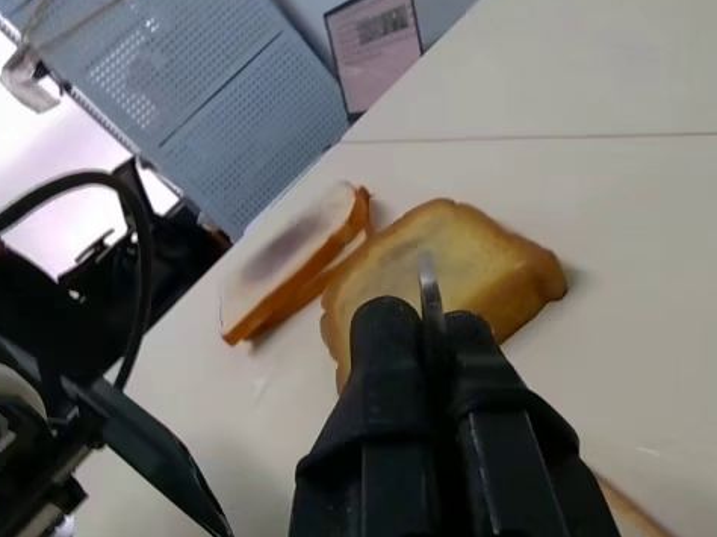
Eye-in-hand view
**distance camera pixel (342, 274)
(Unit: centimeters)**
35.9 cm.

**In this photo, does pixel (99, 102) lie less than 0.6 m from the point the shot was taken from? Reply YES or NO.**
NO.

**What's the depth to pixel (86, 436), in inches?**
7.7 in.

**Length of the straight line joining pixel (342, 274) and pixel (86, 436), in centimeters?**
19.0 cm.

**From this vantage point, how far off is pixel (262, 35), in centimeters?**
147.7 cm.

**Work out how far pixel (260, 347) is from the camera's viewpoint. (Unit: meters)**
0.409 m.

